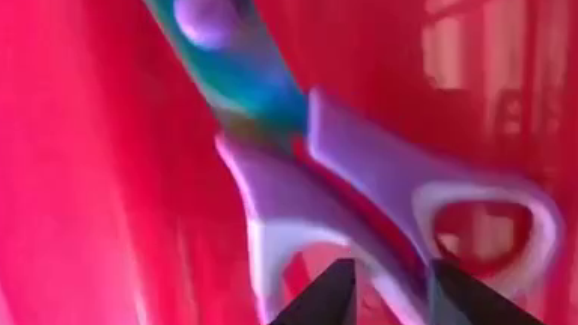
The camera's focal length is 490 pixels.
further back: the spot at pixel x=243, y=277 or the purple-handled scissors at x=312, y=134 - The spot at pixel x=243, y=277.
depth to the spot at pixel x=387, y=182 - 11.4 cm.
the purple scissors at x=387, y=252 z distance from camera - 11.6 cm.
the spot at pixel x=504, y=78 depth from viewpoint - 11.0 cm.
